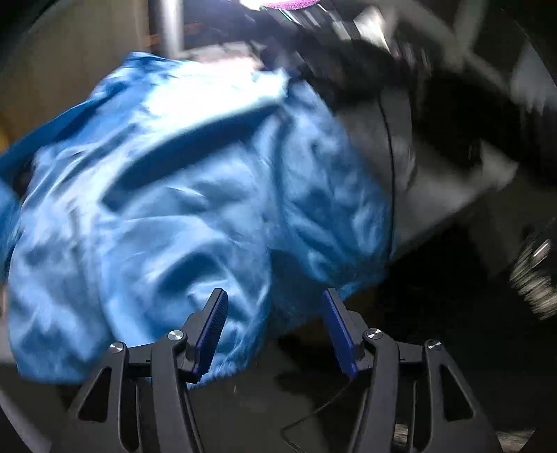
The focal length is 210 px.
(1) Give me the range from the camera to the spot at <237, 204>. [cm] Number only.
Solution: 21.1
(2) the depth at the spot at <214, 263> in cm? Number only.
Solution: 18.6
(3) Quick one: depth of the spot at <425, 209> in cm? Number only.
Solution: 26.7
